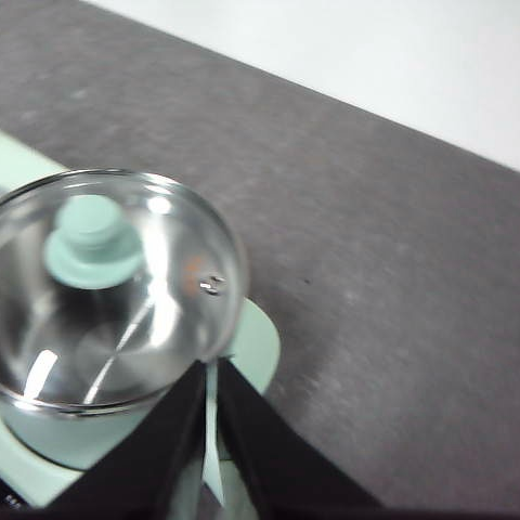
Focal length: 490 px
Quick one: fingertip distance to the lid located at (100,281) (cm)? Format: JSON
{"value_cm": 12.6}

